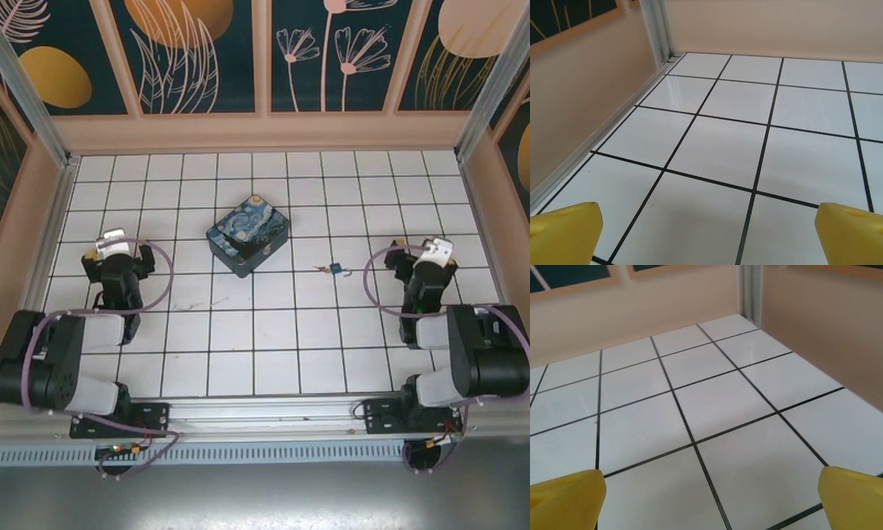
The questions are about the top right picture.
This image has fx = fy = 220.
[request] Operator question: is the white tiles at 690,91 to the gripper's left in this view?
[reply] yes
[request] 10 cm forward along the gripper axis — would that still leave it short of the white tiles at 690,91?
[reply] yes
